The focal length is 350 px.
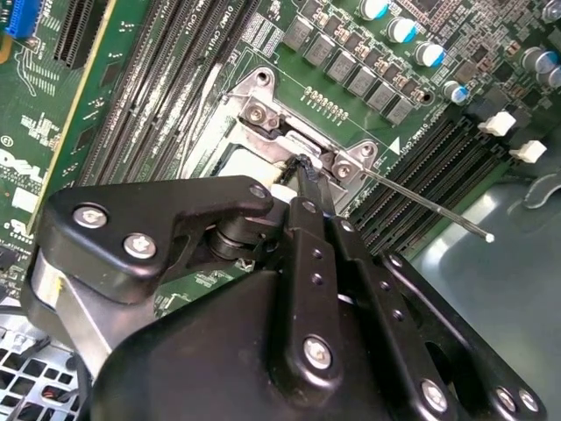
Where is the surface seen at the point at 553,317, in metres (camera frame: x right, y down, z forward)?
(0.098, 0.039, 0.123)

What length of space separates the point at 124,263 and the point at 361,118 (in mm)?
119

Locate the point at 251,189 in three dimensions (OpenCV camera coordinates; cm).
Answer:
(-0.9, -0.6, 11.7)

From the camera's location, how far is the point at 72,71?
0.14 metres

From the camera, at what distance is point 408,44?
0.14 metres

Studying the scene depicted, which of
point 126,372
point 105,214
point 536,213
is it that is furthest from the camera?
point 536,213

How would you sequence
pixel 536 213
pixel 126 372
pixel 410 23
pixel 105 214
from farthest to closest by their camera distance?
1. pixel 536 213
2. pixel 410 23
3. pixel 105 214
4. pixel 126 372

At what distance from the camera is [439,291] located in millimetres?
171

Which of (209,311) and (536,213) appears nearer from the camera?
(209,311)

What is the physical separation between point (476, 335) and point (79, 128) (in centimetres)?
15.3

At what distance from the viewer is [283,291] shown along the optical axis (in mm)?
81

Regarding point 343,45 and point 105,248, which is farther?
point 343,45

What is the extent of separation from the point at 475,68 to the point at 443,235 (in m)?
0.08

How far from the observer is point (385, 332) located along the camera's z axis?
7.9cm

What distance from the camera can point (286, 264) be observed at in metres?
0.09

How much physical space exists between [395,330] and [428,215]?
0.11m

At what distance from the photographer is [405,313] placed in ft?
0.29

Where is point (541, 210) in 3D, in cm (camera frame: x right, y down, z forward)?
(11.2, 0.1, 14.6)

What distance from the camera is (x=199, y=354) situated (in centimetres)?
6.2

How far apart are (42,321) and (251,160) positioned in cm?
9.8

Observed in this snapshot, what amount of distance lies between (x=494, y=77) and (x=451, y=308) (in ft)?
0.32

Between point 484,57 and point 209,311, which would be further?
point 484,57

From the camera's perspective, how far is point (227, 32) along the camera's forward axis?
134mm
